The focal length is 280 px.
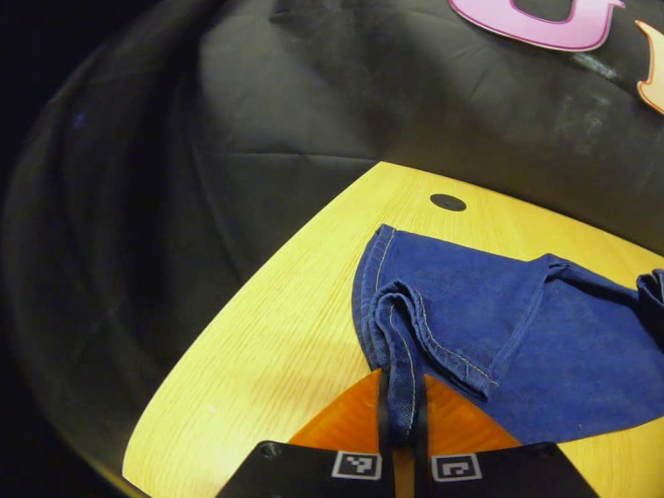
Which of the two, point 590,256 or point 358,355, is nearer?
point 358,355

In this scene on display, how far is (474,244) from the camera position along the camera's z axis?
26.5 centimetres

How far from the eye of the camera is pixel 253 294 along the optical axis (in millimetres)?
197

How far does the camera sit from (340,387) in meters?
0.14

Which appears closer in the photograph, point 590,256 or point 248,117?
point 590,256

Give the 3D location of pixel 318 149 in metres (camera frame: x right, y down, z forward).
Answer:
(-0.032, -0.199, 0.471)

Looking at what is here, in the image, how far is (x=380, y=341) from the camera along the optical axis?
148 mm

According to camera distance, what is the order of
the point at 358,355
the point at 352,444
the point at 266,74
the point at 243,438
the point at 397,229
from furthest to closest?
the point at 266,74, the point at 397,229, the point at 358,355, the point at 243,438, the point at 352,444

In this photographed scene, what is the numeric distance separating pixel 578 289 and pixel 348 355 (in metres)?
0.23

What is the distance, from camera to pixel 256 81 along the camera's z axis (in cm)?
39.8

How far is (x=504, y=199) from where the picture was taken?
1.310 ft

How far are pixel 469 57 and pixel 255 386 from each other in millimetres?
522

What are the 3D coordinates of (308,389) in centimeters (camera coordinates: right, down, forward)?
(-1.8, 8.5, 13.5)

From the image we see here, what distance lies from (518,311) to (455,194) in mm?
267

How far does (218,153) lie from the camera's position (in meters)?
0.48

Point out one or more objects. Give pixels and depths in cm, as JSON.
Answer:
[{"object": "yellow wooden table", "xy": [270, 347], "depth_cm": 15.8}]

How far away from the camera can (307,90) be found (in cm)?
41.0

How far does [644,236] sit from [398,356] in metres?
0.62
